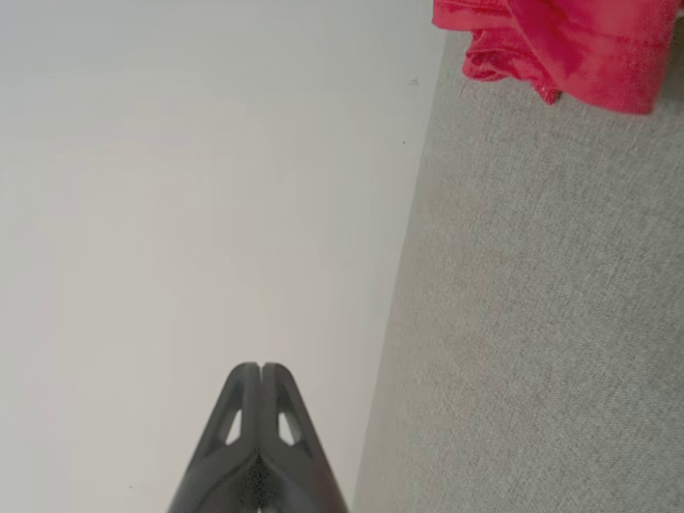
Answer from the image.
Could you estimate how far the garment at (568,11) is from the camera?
I'd estimate 7.7 inches.

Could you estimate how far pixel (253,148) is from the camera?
I'd estimate 23.0 inches.

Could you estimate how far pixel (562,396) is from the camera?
I'd estimate 8.4 inches.

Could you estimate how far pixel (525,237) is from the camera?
I'd estimate 9.6 inches.

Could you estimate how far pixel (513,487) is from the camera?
I'd estimate 9.4 inches.

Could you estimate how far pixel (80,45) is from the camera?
I'd estimate 19.8 inches.

